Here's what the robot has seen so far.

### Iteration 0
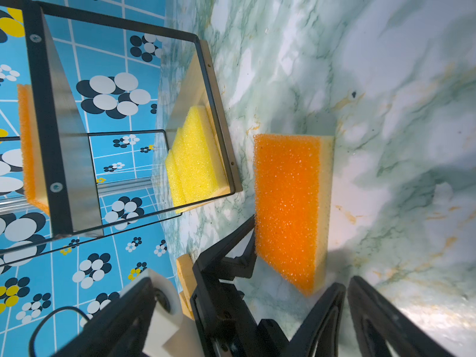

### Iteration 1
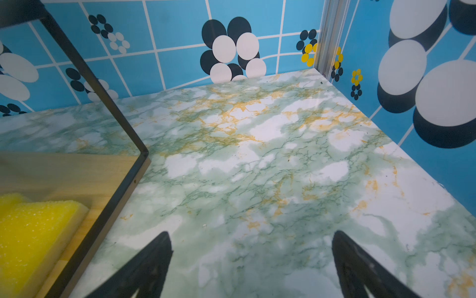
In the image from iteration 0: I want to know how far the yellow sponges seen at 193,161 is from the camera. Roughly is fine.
Estimated at 12 in.
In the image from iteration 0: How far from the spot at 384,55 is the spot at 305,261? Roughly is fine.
That's roughly 5 in.
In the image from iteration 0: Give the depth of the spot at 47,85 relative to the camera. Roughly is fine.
Looks like 7 in.
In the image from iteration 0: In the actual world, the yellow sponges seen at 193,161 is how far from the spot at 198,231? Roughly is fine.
I get 8 in.
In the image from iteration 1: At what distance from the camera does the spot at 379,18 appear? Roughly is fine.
About 12 in from the camera.
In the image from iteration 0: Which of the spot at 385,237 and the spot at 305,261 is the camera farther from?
the spot at 305,261
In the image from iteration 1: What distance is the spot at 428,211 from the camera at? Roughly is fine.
Looks like 7 in.
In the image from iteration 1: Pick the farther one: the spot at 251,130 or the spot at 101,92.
The spot at 251,130 is the more distant one.
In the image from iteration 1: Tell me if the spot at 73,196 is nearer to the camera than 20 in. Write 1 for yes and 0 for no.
1
